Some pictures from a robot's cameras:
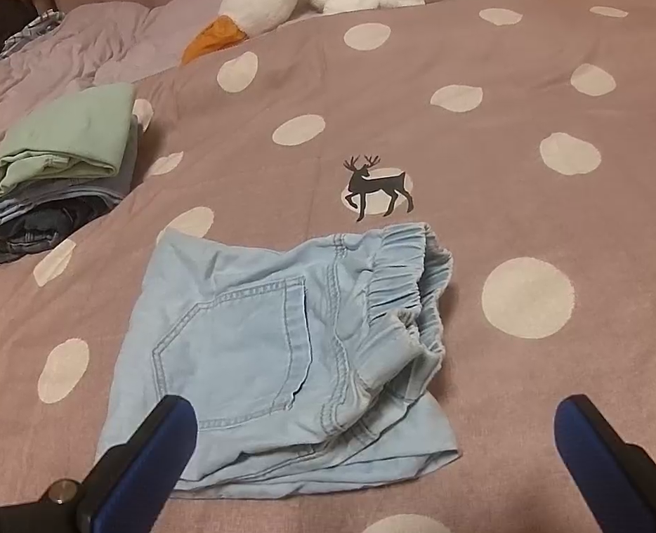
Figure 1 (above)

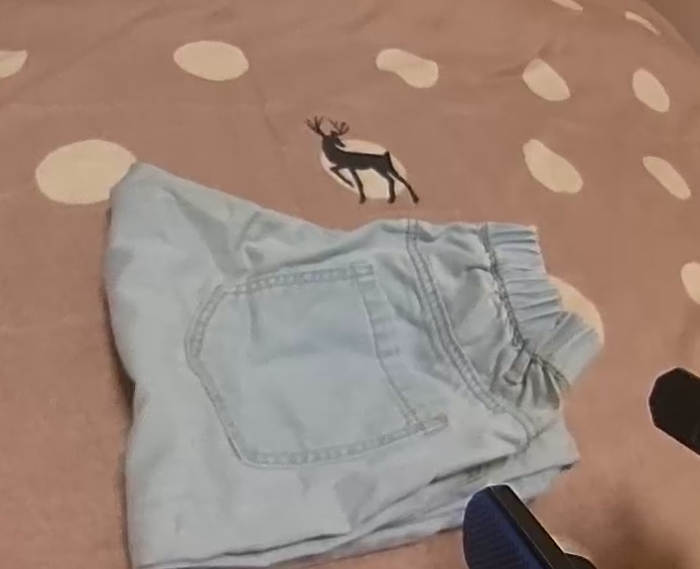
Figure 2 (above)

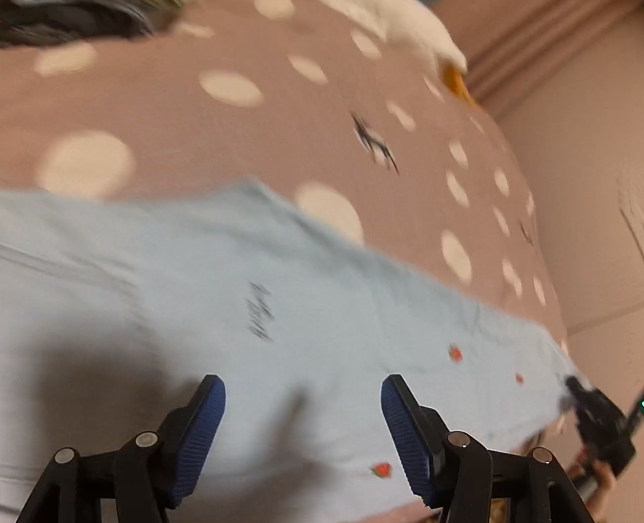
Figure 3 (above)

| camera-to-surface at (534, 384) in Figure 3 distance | 0.35 m |
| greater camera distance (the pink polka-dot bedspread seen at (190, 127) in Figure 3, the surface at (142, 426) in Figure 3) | the pink polka-dot bedspread seen at (190, 127) in Figure 3 |
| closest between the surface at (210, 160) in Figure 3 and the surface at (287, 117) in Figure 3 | the surface at (210, 160) in Figure 3 |
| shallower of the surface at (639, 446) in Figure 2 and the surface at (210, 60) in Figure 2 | the surface at (639, 446) in Figure 2 |
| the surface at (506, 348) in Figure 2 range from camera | 0.29 m |
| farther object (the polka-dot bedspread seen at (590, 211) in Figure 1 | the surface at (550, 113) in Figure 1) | the surface at (550, 113) in Figure 1 |
